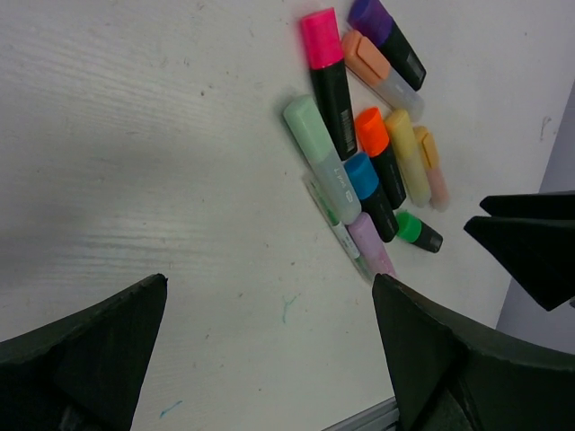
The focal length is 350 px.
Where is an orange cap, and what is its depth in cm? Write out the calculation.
Position in the image: (370, 127)
Opposite edges: (364, 111), (379, 154)
Apparent size = √((379 - 364)² + (154 - 111)²) = 46 px
Actual size ≈ 3.8 cm
Distance from the camera = focal length · actual size / apparent size = 350 · 3.8 / 46 = 28.9 cm
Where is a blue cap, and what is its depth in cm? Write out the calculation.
Position in the image: (360, 170)
Opposite edges: (353, 156), (371, 194)
Apparent size = √((371 - 353)² + (194 - 156)²) = 42 px
Actual size ≈ 3.6 cm
Distance from the camera = focal length · actual size / apparent size = 350 · 3.6 / 42 = 30.0 cm
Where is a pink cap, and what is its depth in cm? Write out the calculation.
Position in the image: (322, 44)
Opposite edges: (303, 42), (338, 36)
Apparent size = √((338 - 303)² + (42 - 36)²) = 36 px
Actual size ≈ 2.4 cm
Distance from the camera = focal length · actual size / apparent size = 350 · 2.4 / 36 = 23.3 cm
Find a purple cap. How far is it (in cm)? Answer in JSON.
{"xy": [364, 233], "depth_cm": 30.5}
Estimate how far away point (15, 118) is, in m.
0.149
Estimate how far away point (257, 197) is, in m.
0.242
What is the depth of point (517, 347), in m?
0.074
